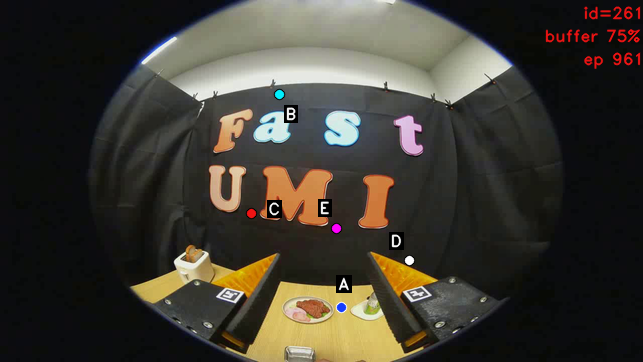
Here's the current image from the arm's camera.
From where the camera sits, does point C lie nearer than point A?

No.

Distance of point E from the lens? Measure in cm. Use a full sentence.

In camera coordinates, point E has a depth of 79.7 centimetres.

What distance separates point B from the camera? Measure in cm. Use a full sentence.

The camera is separated from point B by 83.3 centimetres.

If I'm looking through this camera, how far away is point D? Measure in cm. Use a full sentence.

From where the picture was taken, point D is about 77.3 centimetres away.

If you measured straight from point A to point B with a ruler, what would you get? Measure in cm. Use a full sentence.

Measured in 3D, the distance from point A to point B is 133.9 centimetres.

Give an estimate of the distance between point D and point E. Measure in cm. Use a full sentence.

distance from point D to point E is roughly 49.7 centimetres

